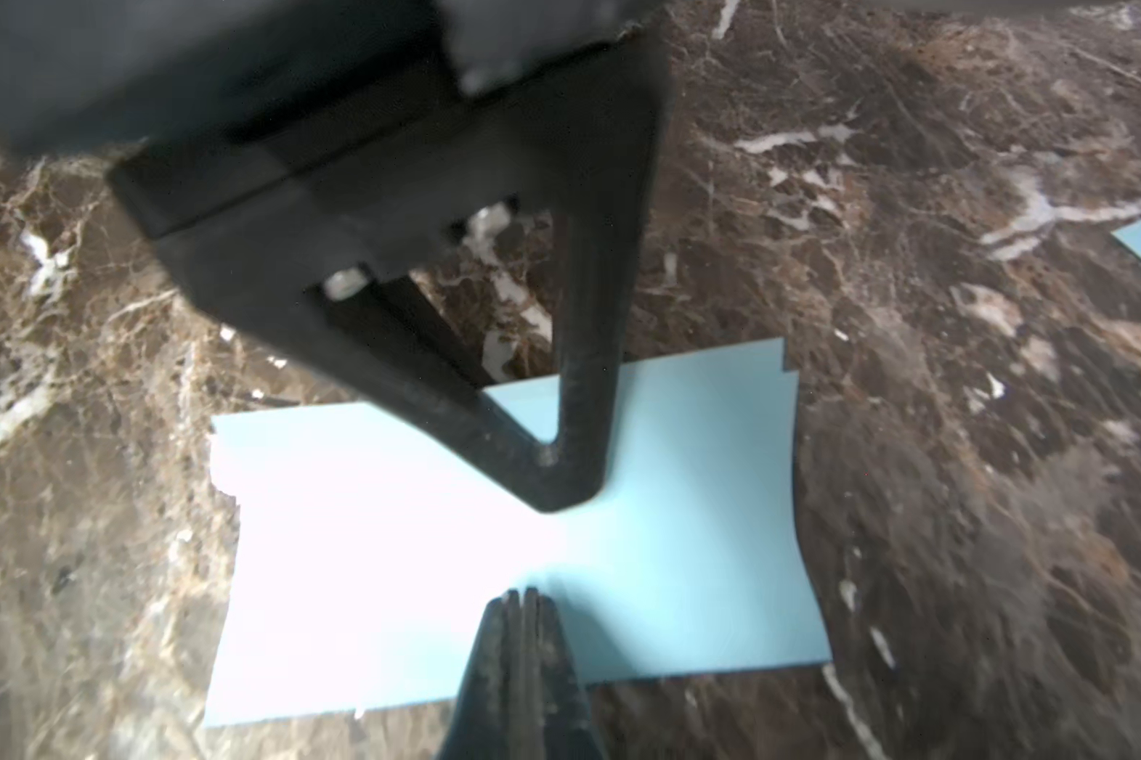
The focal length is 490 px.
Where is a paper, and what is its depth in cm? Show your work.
Position in the image: (383, 537)
Edges: (236, 560), (792, 502)
Span in pixels = √((792 − 236)² + (560 − 502)²) = 559 px
Physical span ≈ 12.3 cm
Distance from the camera = focal length × physical span ÷ span in pixels = 490 × 12.3 ÷ 559 = 10.8 cm
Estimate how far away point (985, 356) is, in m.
0.123
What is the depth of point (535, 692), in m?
0.069
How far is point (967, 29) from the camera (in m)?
0.182
